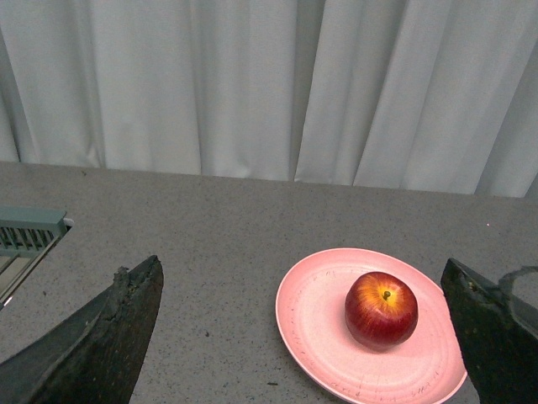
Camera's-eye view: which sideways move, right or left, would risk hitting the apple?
right

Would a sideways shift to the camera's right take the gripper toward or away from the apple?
toward

